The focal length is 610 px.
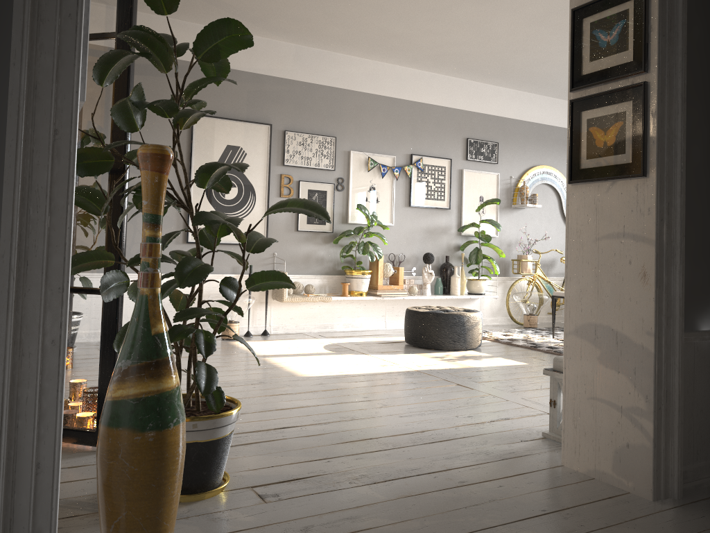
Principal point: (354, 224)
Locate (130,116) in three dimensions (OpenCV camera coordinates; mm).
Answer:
(-746, -358, 2042)

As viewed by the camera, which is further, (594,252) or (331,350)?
(331,350)

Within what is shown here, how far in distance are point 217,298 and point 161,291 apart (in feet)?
11.1

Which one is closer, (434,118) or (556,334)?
(556,334)

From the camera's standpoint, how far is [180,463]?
60.6 inches

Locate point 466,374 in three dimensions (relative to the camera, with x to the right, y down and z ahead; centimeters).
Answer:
(81, 108, 444)

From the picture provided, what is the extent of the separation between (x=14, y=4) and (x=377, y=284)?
18.0ft

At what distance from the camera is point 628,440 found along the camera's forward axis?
2.30 meters

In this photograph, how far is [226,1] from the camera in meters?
5.34

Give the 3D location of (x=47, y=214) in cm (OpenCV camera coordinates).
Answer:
(-64, -2, 127)

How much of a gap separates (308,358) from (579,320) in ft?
9.07

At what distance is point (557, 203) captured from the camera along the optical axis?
8.24m

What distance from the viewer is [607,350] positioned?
2.40 metres

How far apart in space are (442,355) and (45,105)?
14.4 ft

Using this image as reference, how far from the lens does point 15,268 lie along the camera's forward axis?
48.2 inches

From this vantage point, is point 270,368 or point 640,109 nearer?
point 640,109

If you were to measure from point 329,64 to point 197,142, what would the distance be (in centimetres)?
171

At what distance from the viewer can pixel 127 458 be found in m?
1.45

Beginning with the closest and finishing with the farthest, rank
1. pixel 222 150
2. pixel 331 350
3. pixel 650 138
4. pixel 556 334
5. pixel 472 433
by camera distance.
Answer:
pixel 650 138
pixel 472 433
pixel 331 350
pixel 222 150
pixel 556 334

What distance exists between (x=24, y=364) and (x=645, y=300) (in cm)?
202

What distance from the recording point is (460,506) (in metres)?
2.12

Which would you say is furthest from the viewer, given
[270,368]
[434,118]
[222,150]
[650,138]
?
[434,118]

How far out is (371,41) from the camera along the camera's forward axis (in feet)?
20.5
